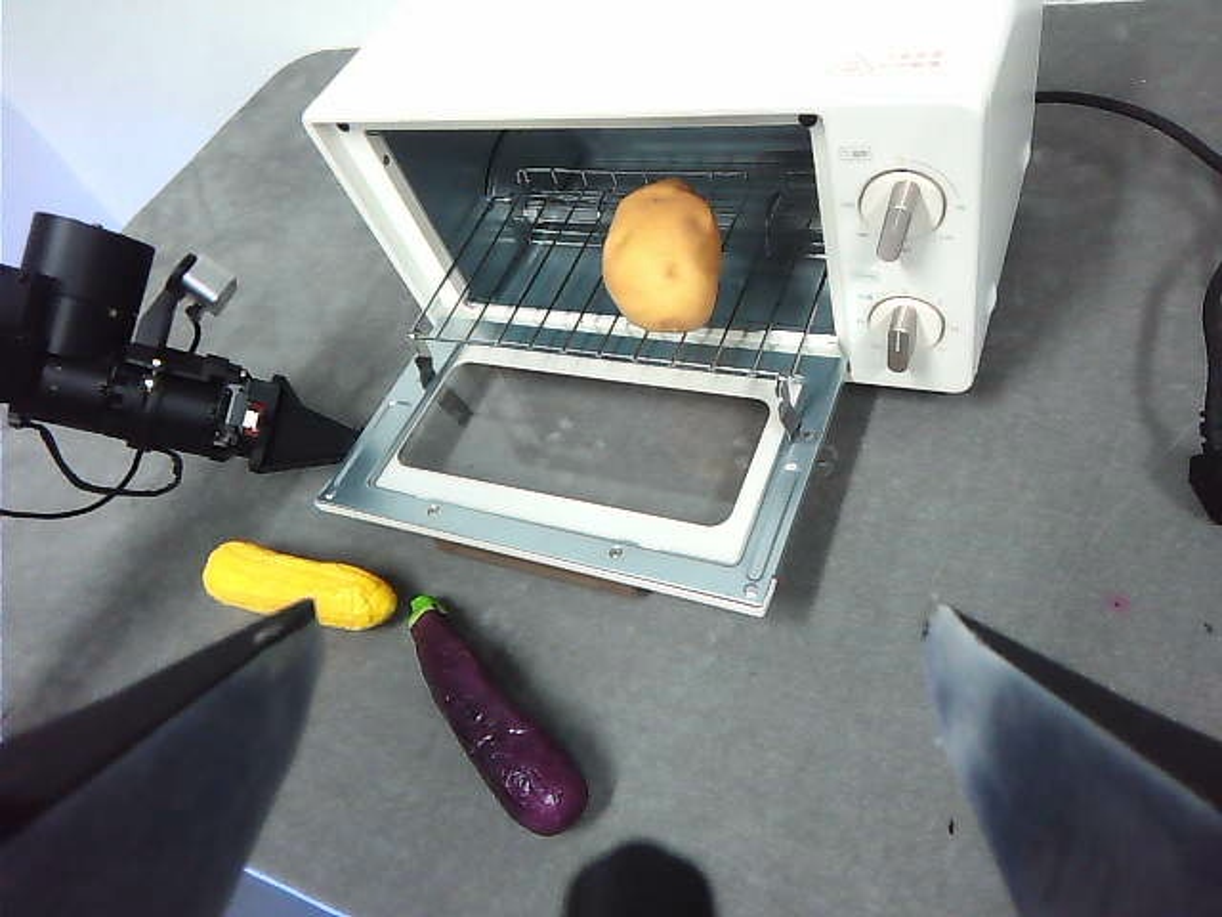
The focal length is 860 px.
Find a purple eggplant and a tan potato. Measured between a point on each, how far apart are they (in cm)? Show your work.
Purple eggplant: at (527, 772), depth ~ 39.7 cm
Tan potato: at (663, 239), depth ~ 43.6 cm
Gap across the image ~ 26.3 cm
Depth gap = 43.6 - 39.7 = 3.9 cm
Straight-line distance = sqrt(gap across the image**2 + depth gap**2) = sqrt(26.3**2 + 3.9**2) = 26.6 cm
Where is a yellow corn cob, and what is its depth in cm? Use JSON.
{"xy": [252, 577], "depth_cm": 51.5}
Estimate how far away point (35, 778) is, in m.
0.078
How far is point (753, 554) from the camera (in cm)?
42.7
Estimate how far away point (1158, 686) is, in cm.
38.0
